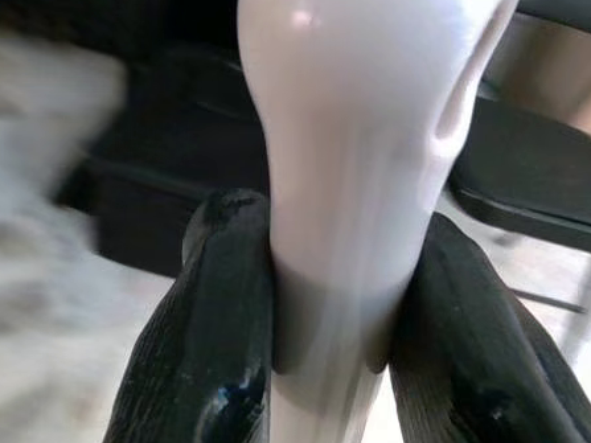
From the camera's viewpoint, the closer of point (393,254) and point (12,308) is point (393,254).
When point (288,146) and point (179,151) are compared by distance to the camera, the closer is point (288,146).
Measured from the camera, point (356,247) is 7 cm away.
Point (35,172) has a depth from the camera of 97 cm.
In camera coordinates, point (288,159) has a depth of 6 cm.
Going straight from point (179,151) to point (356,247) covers 81 cm.
